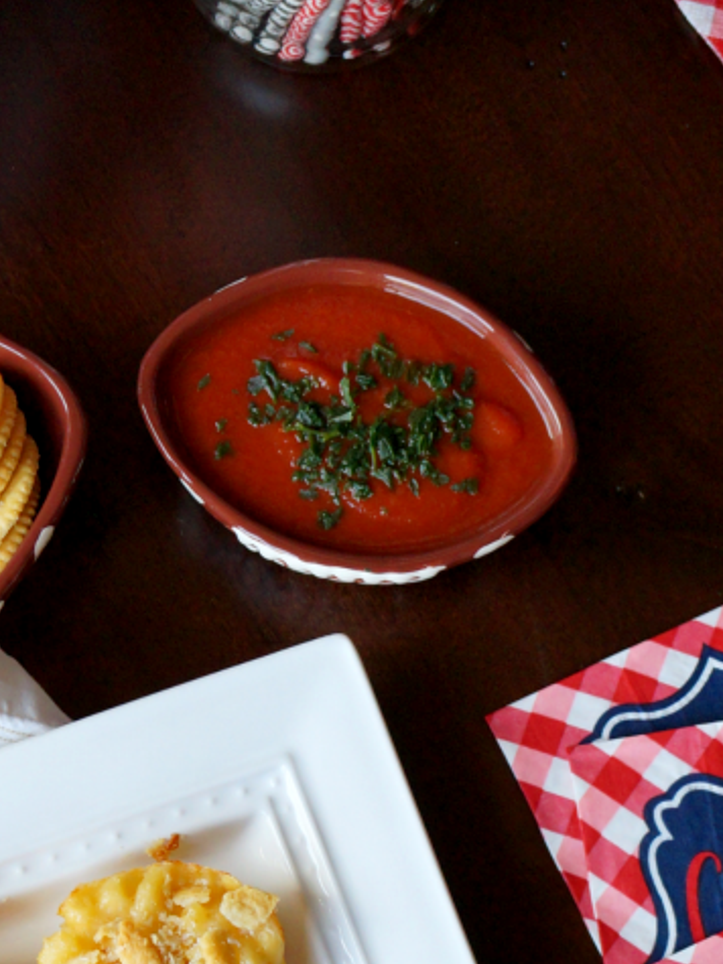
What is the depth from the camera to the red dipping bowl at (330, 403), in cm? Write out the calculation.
Edges: (145, 422), (570, 422)
Real size parallel to the image plane ≈ 11.5 cm
Size in pixels = 570 − 145 = 425 px
Focal length ≈ 2770 px
Depth = focal length × real size ÷ size in pixels = 2770 × 11.5 ÷ 425 = 75.0 cm
